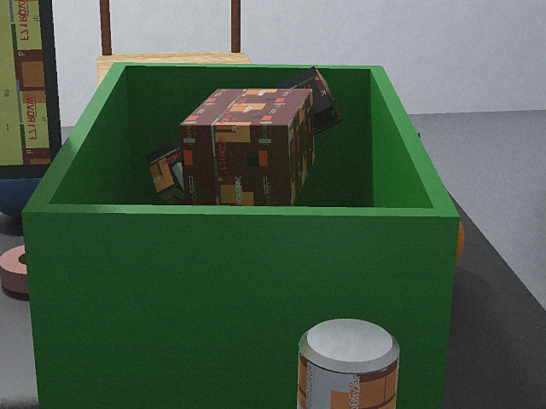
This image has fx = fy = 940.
Input: Camera-to-spot at pixel <377, 354> range (centimetres)? Digits only.
Output: 48.0
Input: Estimate how far from the lens the box at <248, 147> is. (in centimetres) Digits only.
Output: 69.7
Input: For this image, is the camera closer to the spot at pixel <66, 116> or not, when compared with the spot at pixel <248, 114>? Return a boolean.
Output: false
Input: What's the distance to the spot at pixel <450, 64> from the camera position (centimetres)? Digits only.
Output: 380.7
Input: depth of the spot at pixel <529, 89>
(in centimetres) Digits only.
Output: 391.2
Input: Compute the depth of the spot at pixel <156, 152> in camera coordinates. (in centimetres) Digits only.
Output: 87.4
Input: Estimate the distance between the camera and the spot at pixel <349, 249>. (in centimetres) Digits only.
Output: 56.6
